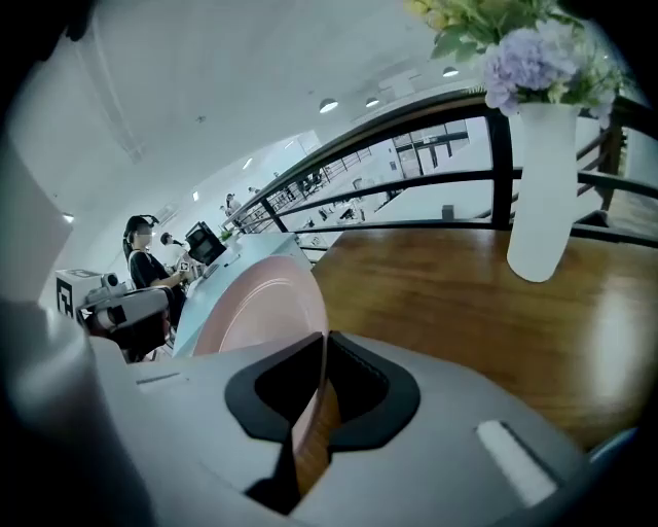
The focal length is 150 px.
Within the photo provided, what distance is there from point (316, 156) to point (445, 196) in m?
1.858

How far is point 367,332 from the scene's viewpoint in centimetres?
23.6

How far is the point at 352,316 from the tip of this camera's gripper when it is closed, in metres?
0.184

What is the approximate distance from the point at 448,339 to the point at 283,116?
519.5 centimetres

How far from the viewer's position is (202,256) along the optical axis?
5.856 feet

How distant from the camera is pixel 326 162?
588 mm

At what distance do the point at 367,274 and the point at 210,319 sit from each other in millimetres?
310

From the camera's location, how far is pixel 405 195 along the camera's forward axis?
6.512 ft

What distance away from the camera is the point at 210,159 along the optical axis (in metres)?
2.646

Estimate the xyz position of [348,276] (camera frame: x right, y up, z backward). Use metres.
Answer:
(0.044, -0.044, -0.363)

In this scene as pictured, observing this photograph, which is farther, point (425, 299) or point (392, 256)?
point (392, 256)

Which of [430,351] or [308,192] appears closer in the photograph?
[430,351]

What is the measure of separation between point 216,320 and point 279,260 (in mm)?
153

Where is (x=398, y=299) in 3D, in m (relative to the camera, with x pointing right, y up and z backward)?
(0.121, -0.073, -0.255)

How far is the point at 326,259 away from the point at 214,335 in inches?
13.25

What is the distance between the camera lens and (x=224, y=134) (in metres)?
2.541

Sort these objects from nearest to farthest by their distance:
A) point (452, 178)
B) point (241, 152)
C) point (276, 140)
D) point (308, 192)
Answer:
1. point (452, 178)
2. point (241, 152)
3. point (276, 140)
4. point (308, 192)

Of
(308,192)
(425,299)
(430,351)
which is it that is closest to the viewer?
(430,351)

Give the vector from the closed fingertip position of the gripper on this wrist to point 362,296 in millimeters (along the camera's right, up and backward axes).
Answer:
(72, -25, -191)

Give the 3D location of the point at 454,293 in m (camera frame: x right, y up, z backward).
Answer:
(0.201, -0.058, -0.206)

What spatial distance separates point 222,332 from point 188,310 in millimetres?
878

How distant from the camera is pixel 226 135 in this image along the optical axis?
8.498 ft

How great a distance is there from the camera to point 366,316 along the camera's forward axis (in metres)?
0.261

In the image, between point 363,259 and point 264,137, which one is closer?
point 363,259

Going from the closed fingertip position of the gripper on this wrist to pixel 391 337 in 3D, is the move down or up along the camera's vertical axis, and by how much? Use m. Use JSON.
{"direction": "down", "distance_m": 0.068}

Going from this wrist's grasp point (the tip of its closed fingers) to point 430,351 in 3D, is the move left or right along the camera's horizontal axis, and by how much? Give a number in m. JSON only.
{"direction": "right", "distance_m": 0.143}

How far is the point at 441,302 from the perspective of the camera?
0.210m
